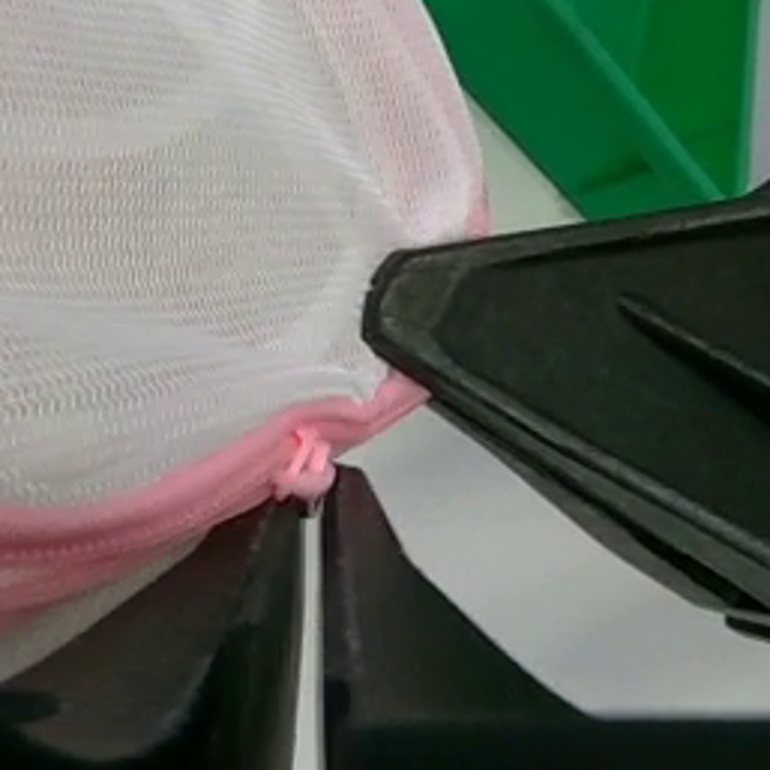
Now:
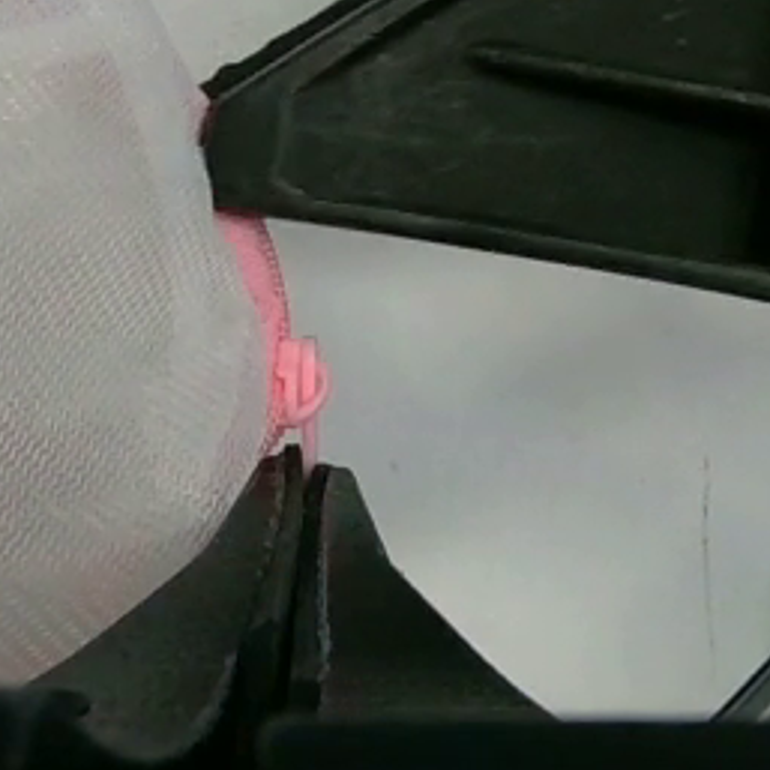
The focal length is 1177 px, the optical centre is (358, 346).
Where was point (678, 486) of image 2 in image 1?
hidden
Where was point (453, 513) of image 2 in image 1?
out of view
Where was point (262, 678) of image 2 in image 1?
on the gripper
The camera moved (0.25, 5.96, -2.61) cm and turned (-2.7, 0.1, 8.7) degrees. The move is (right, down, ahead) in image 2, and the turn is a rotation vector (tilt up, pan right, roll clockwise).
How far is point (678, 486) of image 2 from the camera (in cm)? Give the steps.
Same point in image 1: hidden, so can't triangulate
Estimated depth ≈ 49.0 cm
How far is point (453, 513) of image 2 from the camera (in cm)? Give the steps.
Same point in image 1: out of view, so can't triangulate
Estimated depth ≈ 38.8 cm
